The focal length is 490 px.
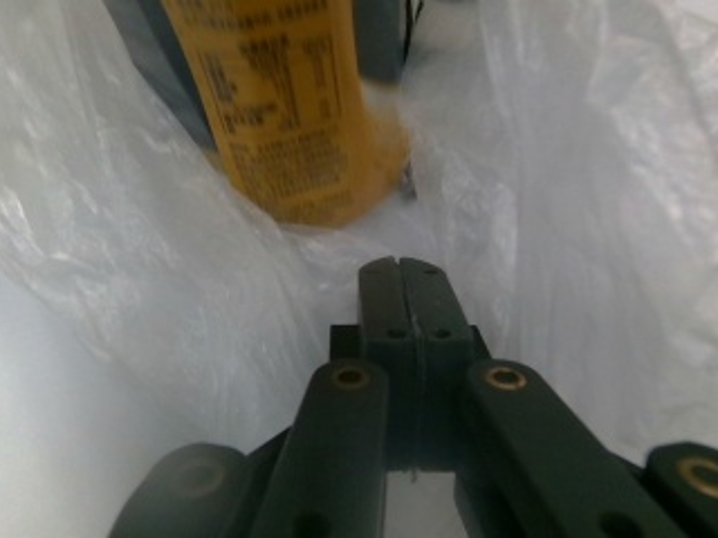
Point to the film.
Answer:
(645, 225)

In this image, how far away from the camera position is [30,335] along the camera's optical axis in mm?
108

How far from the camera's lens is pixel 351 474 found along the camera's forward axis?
5.4 cm

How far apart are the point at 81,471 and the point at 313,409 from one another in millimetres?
76

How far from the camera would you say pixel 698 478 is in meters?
0.054

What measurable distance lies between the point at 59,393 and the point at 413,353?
0.089 metres

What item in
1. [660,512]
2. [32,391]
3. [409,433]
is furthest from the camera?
[32,391]

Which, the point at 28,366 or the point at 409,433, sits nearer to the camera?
the point at 409,433

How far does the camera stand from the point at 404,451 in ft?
0.265

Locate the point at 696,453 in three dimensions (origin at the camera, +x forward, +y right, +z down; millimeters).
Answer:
(57, 40, 22)

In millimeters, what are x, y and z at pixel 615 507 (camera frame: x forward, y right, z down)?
(48, 25, 24)

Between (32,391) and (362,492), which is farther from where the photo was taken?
(32,391)

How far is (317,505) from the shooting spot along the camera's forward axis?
5.0 centimetres

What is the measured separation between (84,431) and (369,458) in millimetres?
87

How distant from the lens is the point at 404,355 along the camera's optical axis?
81mm

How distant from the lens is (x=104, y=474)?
0.109 m

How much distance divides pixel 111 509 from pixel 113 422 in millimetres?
19

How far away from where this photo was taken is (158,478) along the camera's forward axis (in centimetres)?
5.4
